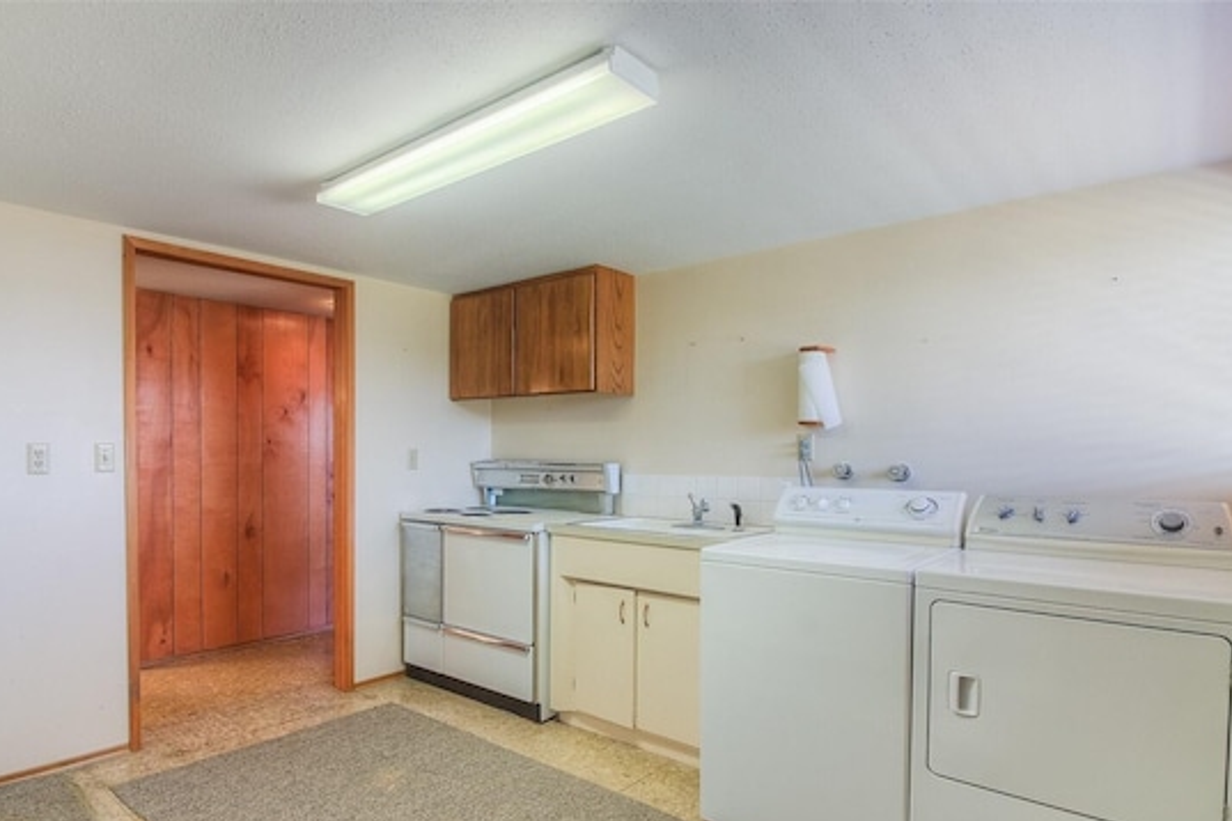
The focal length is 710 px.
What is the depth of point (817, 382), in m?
2.850
